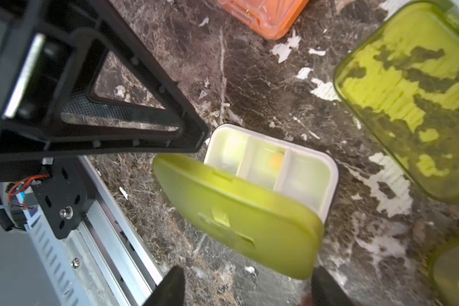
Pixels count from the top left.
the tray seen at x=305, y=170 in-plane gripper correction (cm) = right 3.8; up 1.1
